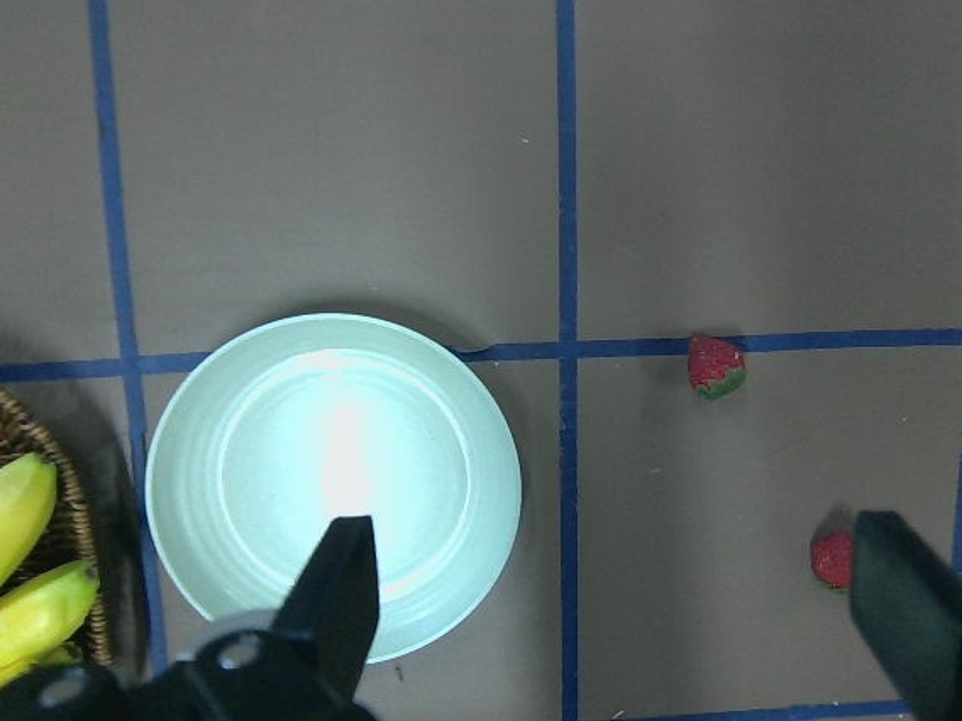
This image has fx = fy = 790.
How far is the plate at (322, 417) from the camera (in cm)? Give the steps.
Actual size ≈ 19.6 cm
Opposite edges: (156, 433), (517, 527)
Size in pixels = √((517 − 156)² + (527 − 433)²) = 373 px
Depth = focal length × actual size ÷ size in pixels = 790 × 19.6 ÷ 373 = 41.5 cm
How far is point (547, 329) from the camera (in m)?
0.443
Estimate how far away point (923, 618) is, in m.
0.115
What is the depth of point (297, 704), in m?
0.087
